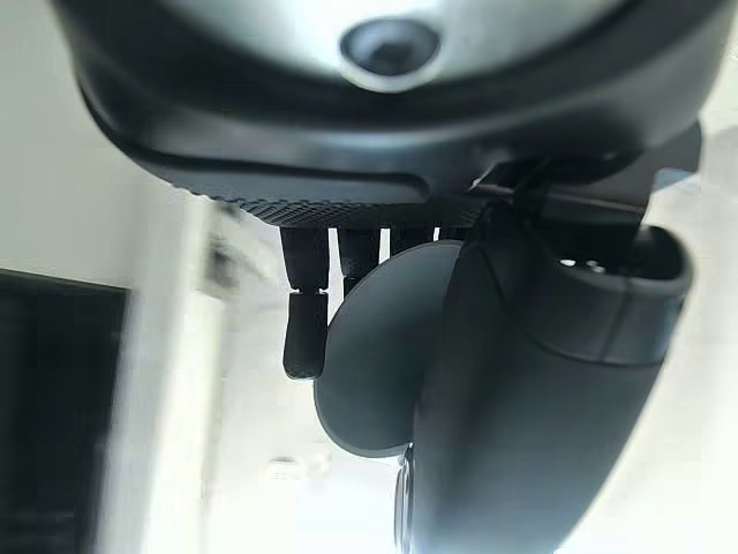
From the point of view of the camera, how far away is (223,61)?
47 millimetres

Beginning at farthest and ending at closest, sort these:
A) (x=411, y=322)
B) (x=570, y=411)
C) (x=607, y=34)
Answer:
1. (x=411, y=322)
2. (x=570, y=411)
3. (x=607, y=34)

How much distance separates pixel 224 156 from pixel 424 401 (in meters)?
0.069

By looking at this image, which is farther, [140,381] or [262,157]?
[140,381]

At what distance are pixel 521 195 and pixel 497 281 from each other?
1.6 cm

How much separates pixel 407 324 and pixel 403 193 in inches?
2.58

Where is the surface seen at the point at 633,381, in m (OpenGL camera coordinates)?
(0.043, -0.016, -0.061)

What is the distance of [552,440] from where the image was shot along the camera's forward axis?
0.223ft

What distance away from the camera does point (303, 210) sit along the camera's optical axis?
0.104 m

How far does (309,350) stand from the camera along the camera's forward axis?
0.140 meters

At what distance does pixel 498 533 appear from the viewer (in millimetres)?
81

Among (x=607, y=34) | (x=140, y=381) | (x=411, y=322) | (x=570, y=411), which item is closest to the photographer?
(x=607, y=34)

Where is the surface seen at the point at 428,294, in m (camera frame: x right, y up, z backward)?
(0.015, -0.001, -0.122)

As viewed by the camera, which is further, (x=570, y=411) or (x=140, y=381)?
(x=140, y=381)

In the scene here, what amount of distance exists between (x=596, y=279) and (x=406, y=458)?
0.093 m

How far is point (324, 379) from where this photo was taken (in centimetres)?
13.2

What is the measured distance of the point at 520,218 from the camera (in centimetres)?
6.1

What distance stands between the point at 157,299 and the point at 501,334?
369 mm

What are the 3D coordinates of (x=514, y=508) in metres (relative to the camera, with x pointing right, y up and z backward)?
(0.028, -0.048, -0.077)

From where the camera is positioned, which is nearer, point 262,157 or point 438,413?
point 262,157

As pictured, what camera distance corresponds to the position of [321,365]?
5.40 inches

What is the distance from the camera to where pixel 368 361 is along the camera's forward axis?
130 mm
